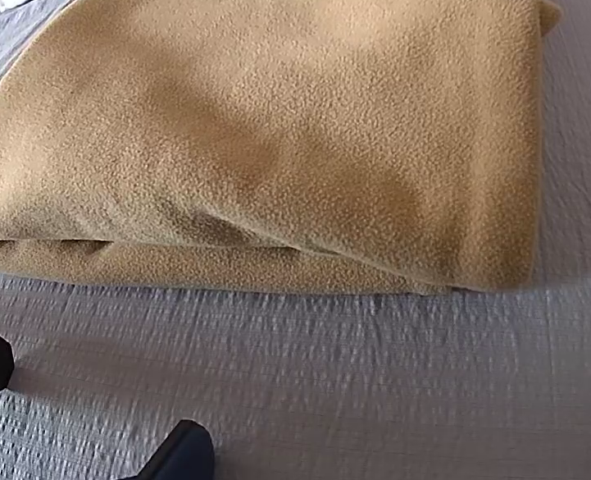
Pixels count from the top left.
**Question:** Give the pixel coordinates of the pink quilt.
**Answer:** There isn't a pink quilt in this view.

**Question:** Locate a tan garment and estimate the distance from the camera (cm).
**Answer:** [279, 133], 12.6 cm

